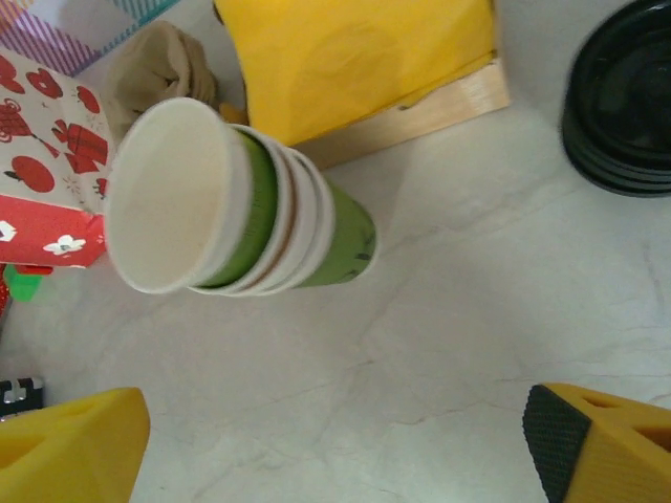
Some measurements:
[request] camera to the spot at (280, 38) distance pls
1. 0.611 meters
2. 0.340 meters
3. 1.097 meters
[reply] 2.
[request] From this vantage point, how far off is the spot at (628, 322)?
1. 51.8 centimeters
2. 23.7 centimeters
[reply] 2.
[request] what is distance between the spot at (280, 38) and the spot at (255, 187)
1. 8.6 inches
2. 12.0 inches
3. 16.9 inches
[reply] 1.
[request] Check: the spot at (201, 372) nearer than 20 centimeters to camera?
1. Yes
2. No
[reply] 2.
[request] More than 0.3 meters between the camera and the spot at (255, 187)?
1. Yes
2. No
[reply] 2.
